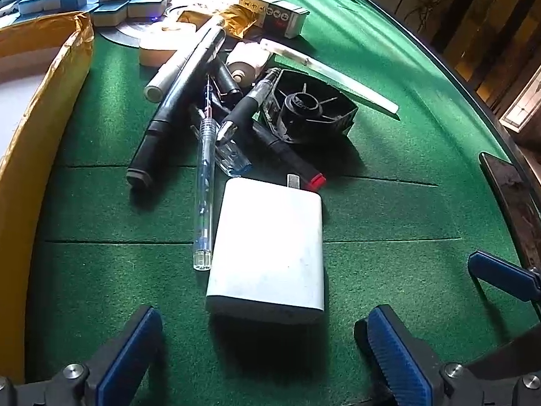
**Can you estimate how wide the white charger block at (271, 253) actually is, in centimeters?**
4.4cm

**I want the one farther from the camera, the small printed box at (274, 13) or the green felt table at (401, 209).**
The small printed box

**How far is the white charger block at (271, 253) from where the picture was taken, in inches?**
4.6in

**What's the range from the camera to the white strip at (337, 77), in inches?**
9.7in

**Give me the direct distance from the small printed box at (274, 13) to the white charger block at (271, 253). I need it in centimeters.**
29.2cm

